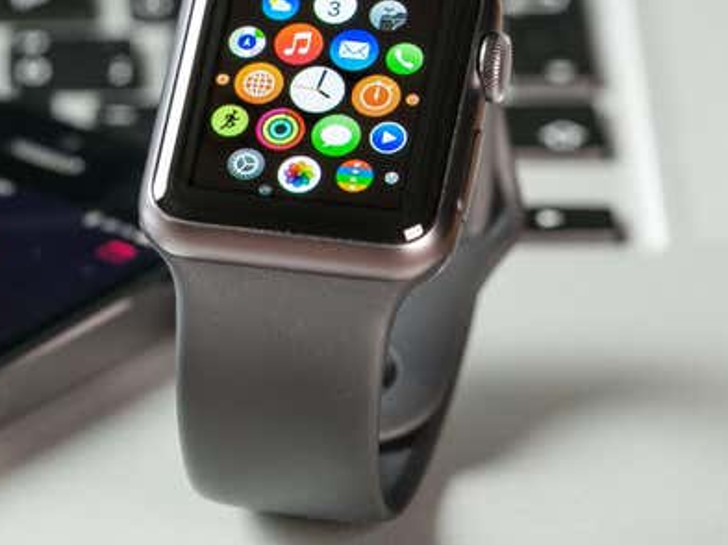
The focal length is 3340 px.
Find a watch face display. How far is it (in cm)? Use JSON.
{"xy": [325, 91], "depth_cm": 35.9}
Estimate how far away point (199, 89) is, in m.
0.360
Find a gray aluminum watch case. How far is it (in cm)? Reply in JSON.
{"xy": [291, 243], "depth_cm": 34.7}
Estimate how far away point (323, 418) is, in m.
0.359
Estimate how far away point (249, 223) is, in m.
0.350
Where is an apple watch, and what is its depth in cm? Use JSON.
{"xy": [330, 208], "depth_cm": 35.0}
